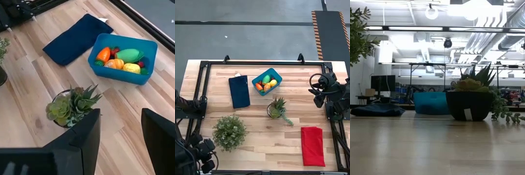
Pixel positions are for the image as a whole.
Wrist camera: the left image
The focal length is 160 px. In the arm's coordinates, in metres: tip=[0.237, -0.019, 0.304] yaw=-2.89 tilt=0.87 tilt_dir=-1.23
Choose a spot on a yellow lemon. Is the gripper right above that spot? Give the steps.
Yellow lemon: pixel (133, 68)
Going straight down, the gripper lands at: (125, 158)
Offset right in the picture ≈ 0.033 m
Offset up in the picture ≈ 0.232 m
Picture right, in the arm's axes = (cos(yaw), sin(yaw)) = (cos(-2.89), sin(-2.89)) = (-0.969, -0.249)
Picture up, in the arm's axes = (-sin(yaw), cos(yaw)) = (0.249, -0.969)
Move = offset right * picture right + offset up * picture up = 0.033 * (-0.969, -0.249) + 0.232 * (0.249, -0.969) = (0.026, -0.233) m
Goal = tip + move = (0.237, -0.019) + (0.026, -0.233) = (0.263, -0.252) m
Length of the move = sqrt(0.026^2 + (-0.233)^2) = 0.234 m
Lined up (within 0.02 m)? 0.234 >= 0.02, so no
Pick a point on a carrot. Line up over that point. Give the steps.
Carrot: pixel (104, 54)
Going straight down, the gripper lands at: (125, 158)
Offset right in the picture ≈ -0.052 m
Offset up in the picture ≈ 0.299 m
Picture right, in the arm's axes = (cos(yaw), sin(yaw)) = (cos(-2.89), sin(-2.89)) = (-0.969, -0.249)
Picture up, in the arm's axes = (-sin(yaw), cos(yaw)) = (0.249, -0.969)
Move = offset right * picture right + offset up * picture up = -0.052 * (-0.969, -0.249) + 0.299 * (0.249, -0.969) = (0.125, -0.277) m
Goal = tip + move = (0.237, -0.019) + (0.125, -0.277) = (0.362, -0.296) m
Length of the move = sqrt(0.125^2 + (-0.277)^2) = 0.304 m
Already lined up (within 0.02 m)? 0.304 >= 0.02, so no
